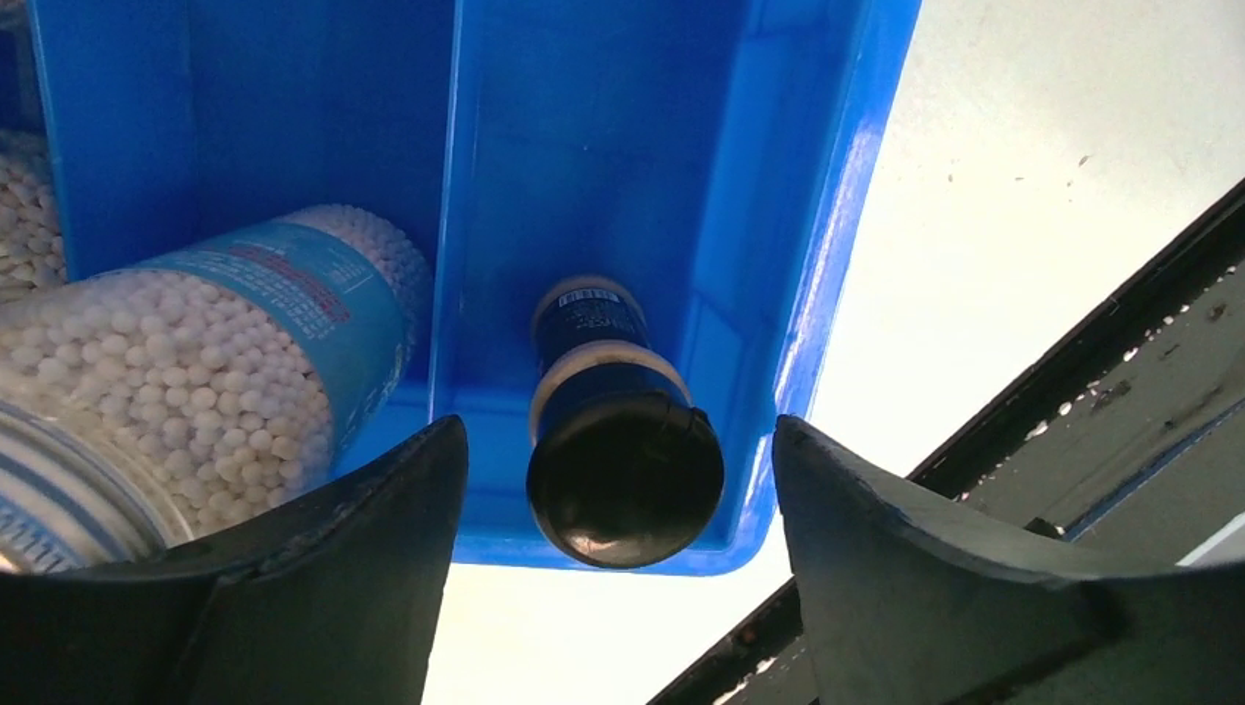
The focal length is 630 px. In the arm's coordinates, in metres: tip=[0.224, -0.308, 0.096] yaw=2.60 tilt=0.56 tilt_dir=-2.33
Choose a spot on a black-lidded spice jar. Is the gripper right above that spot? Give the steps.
Black-lidded spice jar: pixel (624, 470)
Spot straight below the gripper: (619, 429)
Gap right in the picture ≈ -0.003 m
Gap up in the picture ≈ 0.004 m
Picture right, in the arm's axes = (cos(yaw), sin(yaw)) = (cos(2.60), sin(2.60)) = (-0.857, 0.516)
Picture up, in the arm's axes = (-sin(yaw), cos(yaw)) = (-0.516, -0.857)
Move = gap right × picture right + gap up × picture up = -0.003 × (-0.857, 0.516) + 0.004 × (-0.516, -0.857) = (0.001, -0.005) m
Goal = tip + move = (0.224, -0.308) + (0.001, -0.005) = (0.225, -0.313) m
Length of the move = √(0.001² + (-0.005)²) = 0.005 m
Lined up (within 0.02 m)? 0.005 < 0.02, so yes
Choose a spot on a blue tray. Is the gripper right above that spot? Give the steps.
Blue tray: pixel (822, 219)
Spot straight below the gripper: (619, 429)
Gap right in the picture ≈ 0.045 m
Gap up in the picture ≈ 0.047 m
Picture right, in the arm's axes = (cos(yaw), sin(yaw)) = (cos(2.60), sin(2.60)) = (-0.857, 0.516)
Picture up, in the arm's axes = (-sin(yaw), cos(yaw)) = (-0.516, -0.857)
Move = gap right × picture right + gap up × picture up = 0.045 × (-0.857, 0.516) + 0.047 × (-0.516, -0.857) = (-0.063, -0.017) m
Goal = tip + move = (0.224, -0.308) + (-0.063, -0.017) = (0.161, -0.325) m
Length of the move = √((-0.063)² + (-0.017)²) = 0.065 m
Lined up (within 0.02 m)? 0.065 ≥ 0.02, so no
